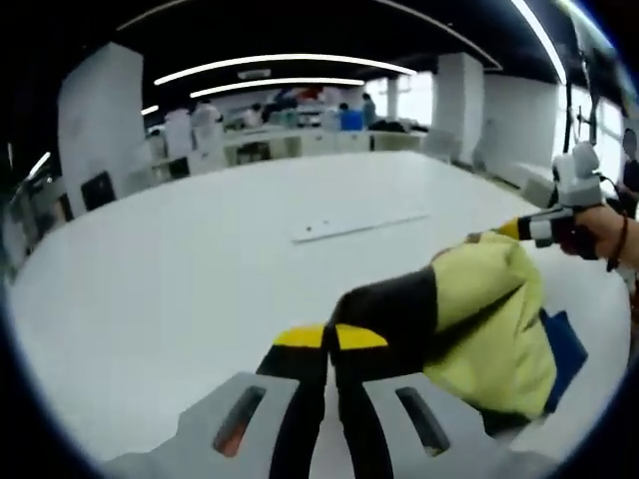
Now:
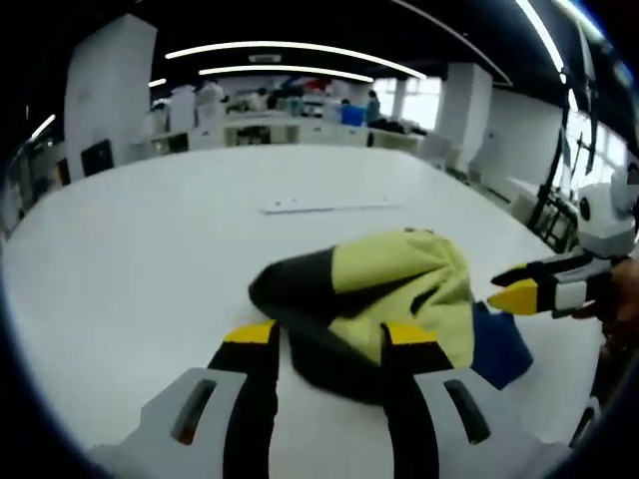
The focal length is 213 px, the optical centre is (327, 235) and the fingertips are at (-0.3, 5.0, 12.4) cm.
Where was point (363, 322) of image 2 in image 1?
[461, 366]
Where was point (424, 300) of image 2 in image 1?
[518, 326]
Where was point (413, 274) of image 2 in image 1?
[502, 296]
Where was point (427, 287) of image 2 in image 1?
[520, 310]
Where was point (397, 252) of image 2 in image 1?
[489, 271]
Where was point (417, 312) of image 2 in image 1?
[515, 342]
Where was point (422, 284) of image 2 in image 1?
[516, 307]
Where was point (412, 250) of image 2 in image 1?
[499, 266]
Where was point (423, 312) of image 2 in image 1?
[519, 340]
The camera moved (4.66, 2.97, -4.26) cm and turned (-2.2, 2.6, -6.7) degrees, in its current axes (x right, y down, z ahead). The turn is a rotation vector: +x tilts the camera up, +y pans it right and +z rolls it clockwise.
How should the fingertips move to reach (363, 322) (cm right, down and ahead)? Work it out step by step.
Match in image 1: (461, 366)
Lens distortion: too large to triangulate
Estimated depth ≈ 14.6 cm
Right of the camera ≈ 2.7 cm
Down from the camera ≈ 6.4 cm
From the fingertips = (right, down, depth) - fingertips = (2.7, 6.4, 14.6) - (-0.3, 5.0, 12.4) = (3.0, 1.4, 2.2) cm
Between the fingers? no
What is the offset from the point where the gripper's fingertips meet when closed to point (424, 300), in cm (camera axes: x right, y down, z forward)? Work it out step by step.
Match in image 1: (518, 326)
Lens distortion: too large to triangulate
Estimated depth ≈ 14.8 cm
Right of the camera ≈ 7.6 cm
Down from the camera ≈ 5.1 cm
From the fingertips = (right, down, depth) - fingertips = (7.6, 5.1, 14.8) - (-0.3, 5.0, 12.4) = (7.9, 0.1, 2.4) cm
Between the fingers? no
